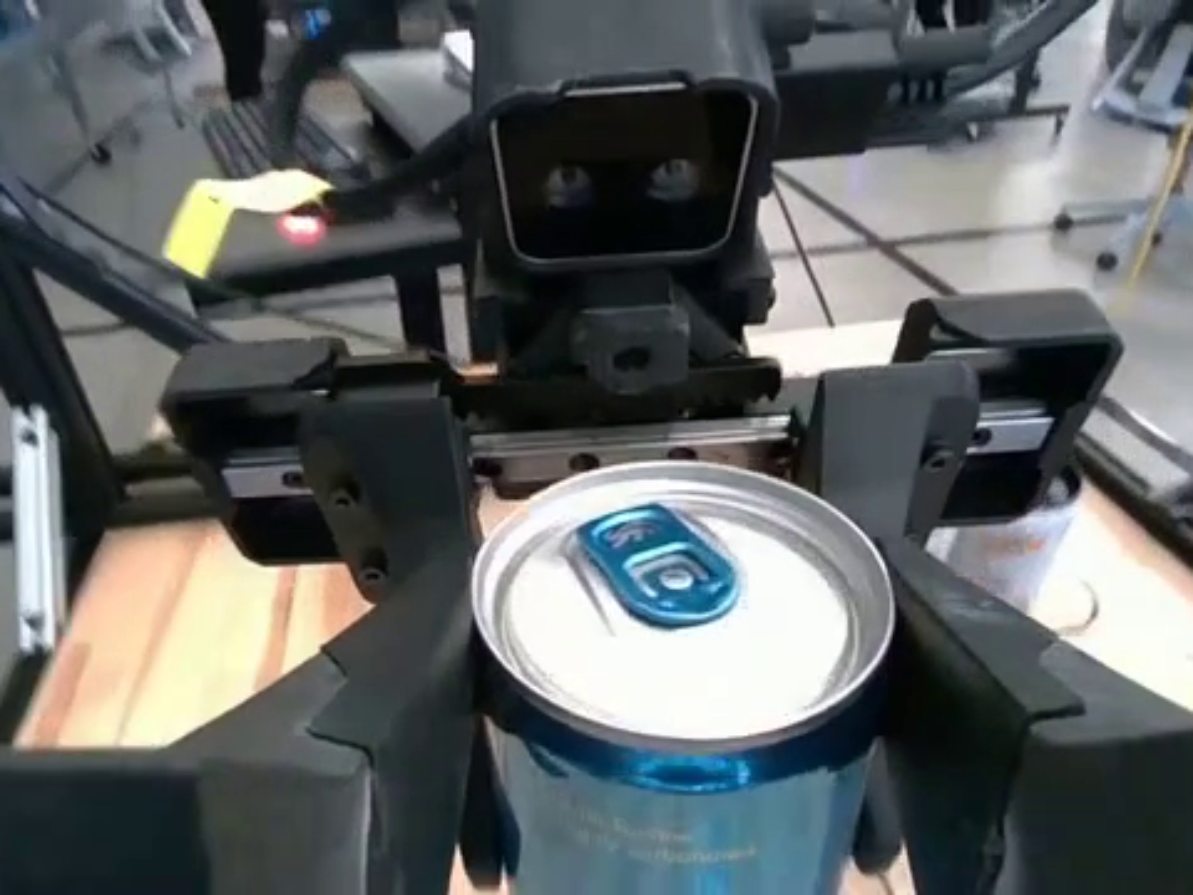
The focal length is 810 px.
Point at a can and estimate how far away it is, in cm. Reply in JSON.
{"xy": [684, 607], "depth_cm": 8.7}
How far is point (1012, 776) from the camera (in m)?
0.061
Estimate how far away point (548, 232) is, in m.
0.151
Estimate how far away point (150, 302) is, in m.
0.495
